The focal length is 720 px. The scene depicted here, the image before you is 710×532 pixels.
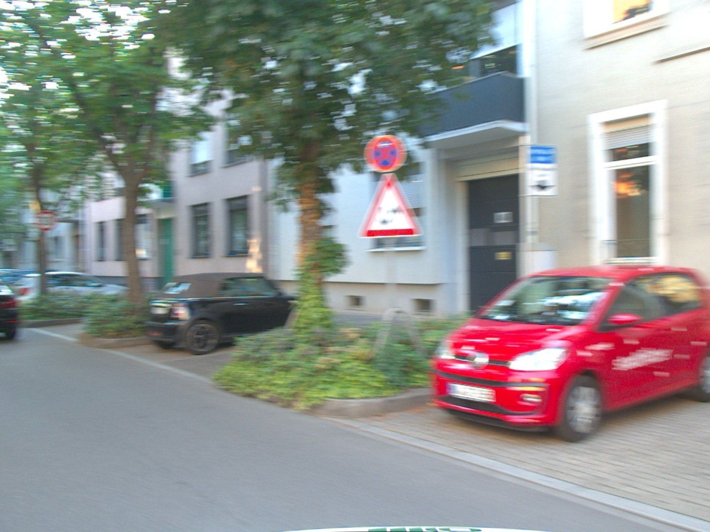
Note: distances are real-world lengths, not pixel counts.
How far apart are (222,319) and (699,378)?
861cm

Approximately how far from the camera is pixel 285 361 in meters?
8.86

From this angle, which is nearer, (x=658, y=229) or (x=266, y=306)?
(x=658, y=229)

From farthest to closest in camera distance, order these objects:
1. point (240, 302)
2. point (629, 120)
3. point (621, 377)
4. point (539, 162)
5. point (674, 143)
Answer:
1. point (240, 302)
2. point (629, 120)
3. point (674, 143)
4. point (539, 162)
5. point (621, 377)

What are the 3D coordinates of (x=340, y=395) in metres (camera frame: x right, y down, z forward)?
(-0.16, 1.34, 7.77)

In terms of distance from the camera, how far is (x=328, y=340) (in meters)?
9.08

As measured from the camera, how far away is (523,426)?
6249mm

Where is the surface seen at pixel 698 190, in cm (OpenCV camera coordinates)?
(546, -114, 1116)

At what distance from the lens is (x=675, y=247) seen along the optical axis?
11.5m

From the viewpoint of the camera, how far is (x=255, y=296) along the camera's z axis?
595 inches

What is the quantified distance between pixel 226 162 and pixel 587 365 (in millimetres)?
21005

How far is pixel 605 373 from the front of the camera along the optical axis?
6432 millimetres

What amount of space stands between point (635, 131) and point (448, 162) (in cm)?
481

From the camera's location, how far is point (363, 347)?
8.20m

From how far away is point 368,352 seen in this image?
7.94 meters

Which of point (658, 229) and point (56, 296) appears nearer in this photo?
point (658, 229)

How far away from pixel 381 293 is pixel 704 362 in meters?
11.2

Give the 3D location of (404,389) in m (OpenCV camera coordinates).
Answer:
(0.56, 1.32, 8.05)

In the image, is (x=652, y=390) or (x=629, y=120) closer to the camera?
(x=652, y=390)

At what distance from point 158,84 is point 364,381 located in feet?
29.1

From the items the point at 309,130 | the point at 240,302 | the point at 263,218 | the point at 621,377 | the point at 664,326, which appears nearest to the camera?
the point at 621,377

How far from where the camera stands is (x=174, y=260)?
30.6 m

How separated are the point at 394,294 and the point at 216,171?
10845mm
